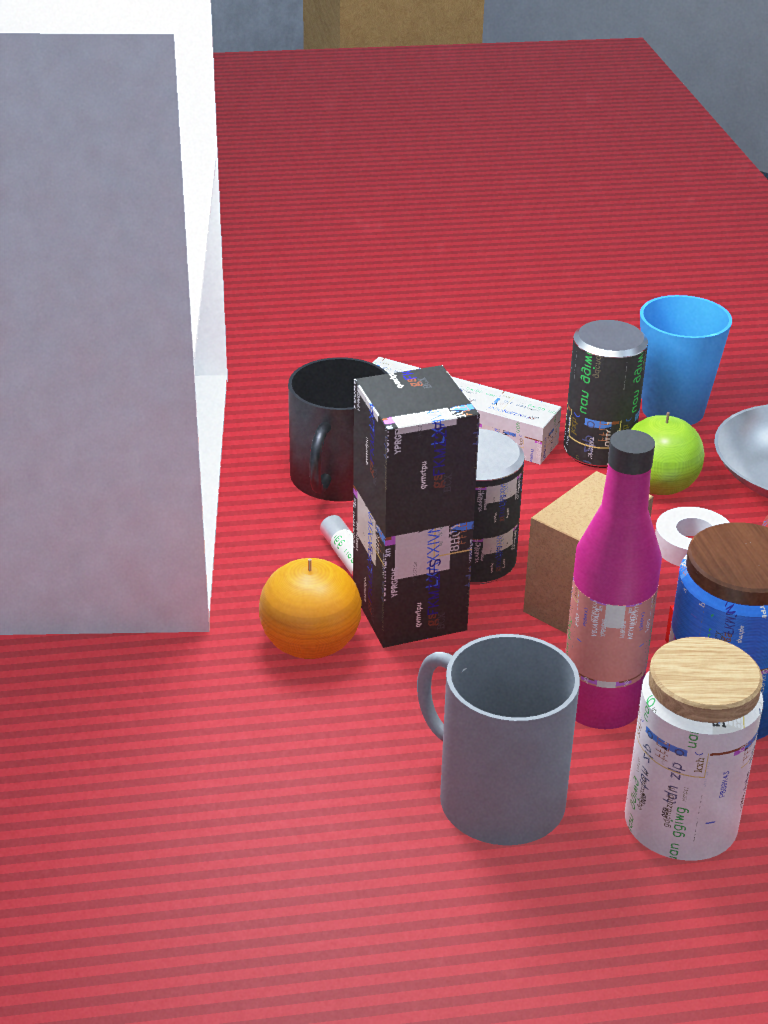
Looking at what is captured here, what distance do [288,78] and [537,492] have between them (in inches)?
43.16

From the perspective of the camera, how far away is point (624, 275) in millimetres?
1800

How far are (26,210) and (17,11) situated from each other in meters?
0.126

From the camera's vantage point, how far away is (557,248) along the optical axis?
1855 mm

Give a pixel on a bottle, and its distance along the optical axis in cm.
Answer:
(615, 589), 110.7 cm

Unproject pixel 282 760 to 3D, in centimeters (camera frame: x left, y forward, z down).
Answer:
(7.3, 114.8, 17.8)

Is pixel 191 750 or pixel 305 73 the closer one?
pixel 191 750

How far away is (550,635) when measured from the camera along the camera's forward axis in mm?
1269

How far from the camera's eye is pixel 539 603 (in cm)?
127.6

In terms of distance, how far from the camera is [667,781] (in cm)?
103.5

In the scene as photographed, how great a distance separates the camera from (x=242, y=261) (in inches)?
71.40

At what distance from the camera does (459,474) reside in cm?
118.3

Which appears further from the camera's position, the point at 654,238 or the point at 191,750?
the point at 654,238

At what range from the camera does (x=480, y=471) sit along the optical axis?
4.140 feet

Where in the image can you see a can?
(603,388)

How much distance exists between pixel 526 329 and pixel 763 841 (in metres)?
0.739

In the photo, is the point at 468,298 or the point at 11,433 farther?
the point at 468,298

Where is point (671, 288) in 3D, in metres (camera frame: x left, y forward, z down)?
(-0.318, 1.775, -0.247)

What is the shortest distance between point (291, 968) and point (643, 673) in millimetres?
344
